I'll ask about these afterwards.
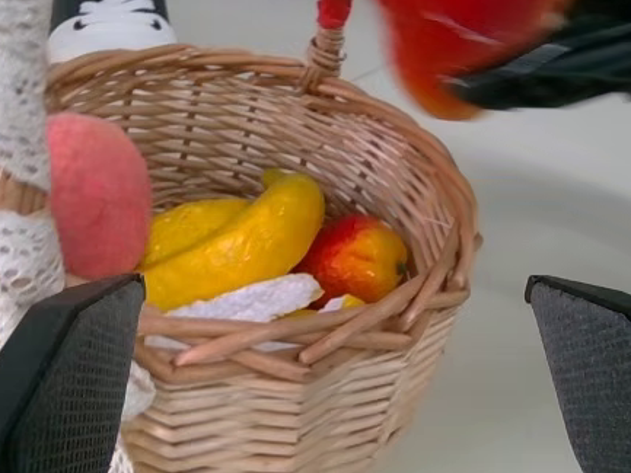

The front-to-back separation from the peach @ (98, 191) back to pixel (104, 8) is 0.21 m.
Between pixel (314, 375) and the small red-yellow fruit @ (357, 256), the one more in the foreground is pixel (314, 375).
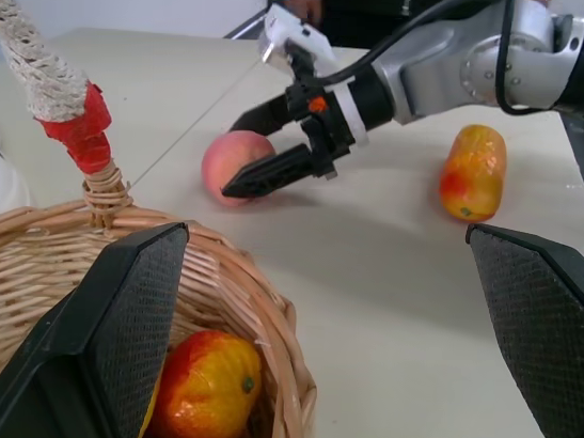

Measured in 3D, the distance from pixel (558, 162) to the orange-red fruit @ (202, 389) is 0.38 m.
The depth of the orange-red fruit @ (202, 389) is 0.17 m.
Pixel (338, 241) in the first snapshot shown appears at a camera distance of 0.26 m.
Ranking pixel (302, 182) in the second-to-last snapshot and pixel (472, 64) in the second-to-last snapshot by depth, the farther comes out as pixel (302, 182) in the second-to-last snapshot.
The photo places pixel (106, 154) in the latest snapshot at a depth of 0.17 m.
